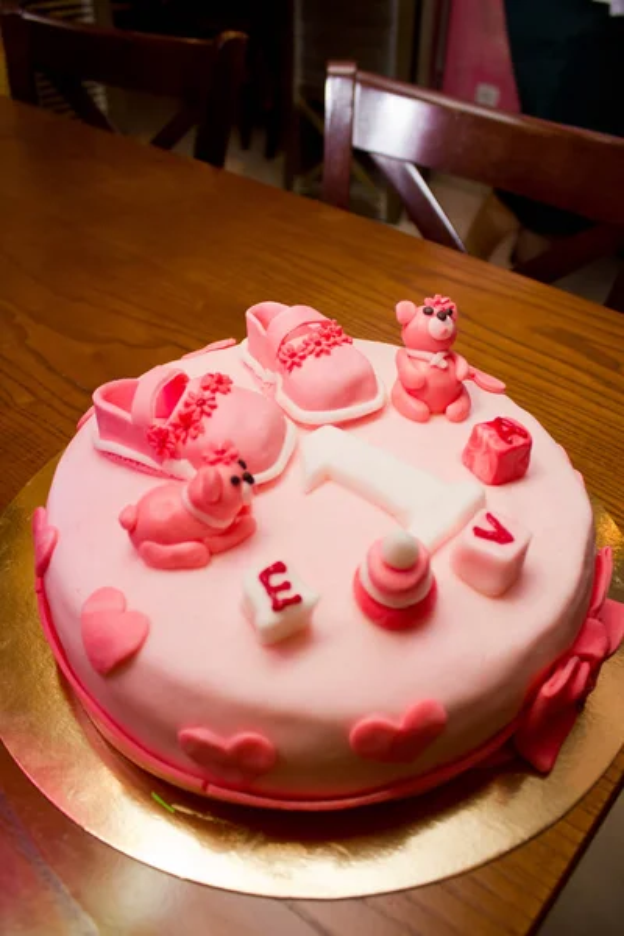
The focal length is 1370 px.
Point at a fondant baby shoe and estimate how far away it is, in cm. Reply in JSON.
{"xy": [189, 423], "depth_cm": 63.2}
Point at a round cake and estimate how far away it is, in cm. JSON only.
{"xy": [323, 568], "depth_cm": 60.8}
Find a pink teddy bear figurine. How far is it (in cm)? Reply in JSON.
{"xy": [194, 515], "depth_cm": 59.5}
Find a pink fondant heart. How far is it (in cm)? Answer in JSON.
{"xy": [398, 735], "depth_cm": 58.0}
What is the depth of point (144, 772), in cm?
63.6
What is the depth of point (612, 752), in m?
0.64
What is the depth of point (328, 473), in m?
0.65
